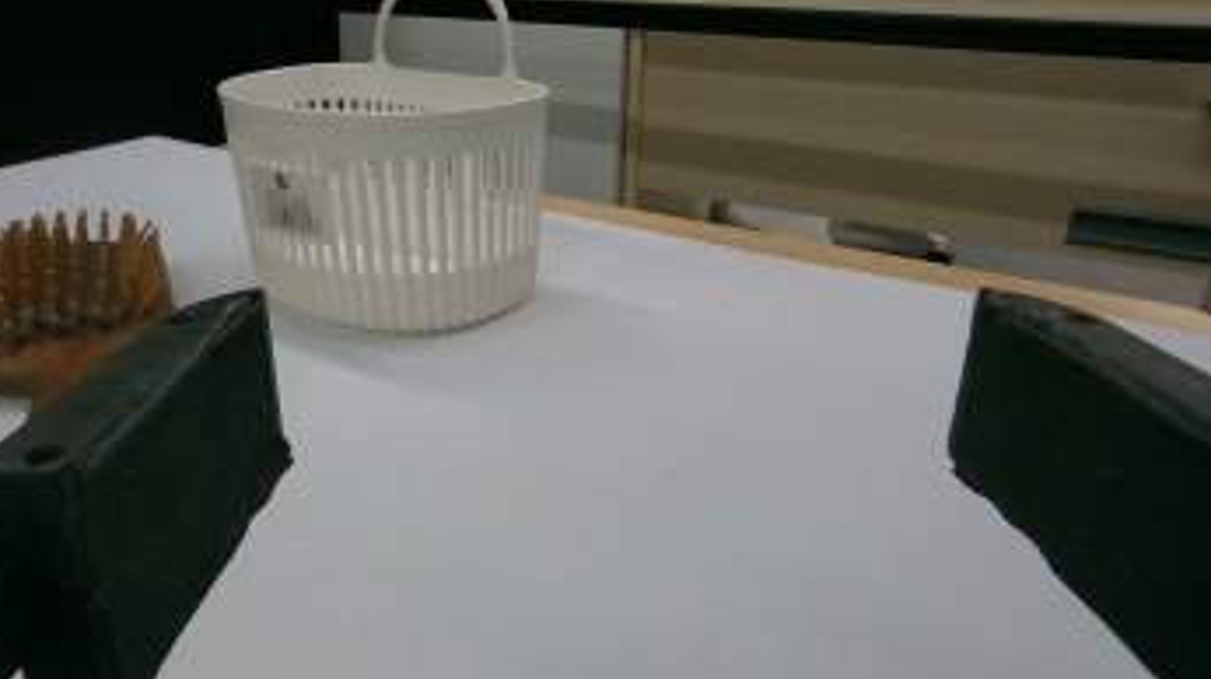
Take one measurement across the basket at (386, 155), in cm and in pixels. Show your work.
Real size ~ 13.9 cm
Opposite edges: (241, 188), (545, 122)
Size in the image = sqrt((545 - 241)**2 + (188 - 122)**2) = 311 px
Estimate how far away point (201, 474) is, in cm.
7.3
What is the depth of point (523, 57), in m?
1.621
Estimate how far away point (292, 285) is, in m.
0.346
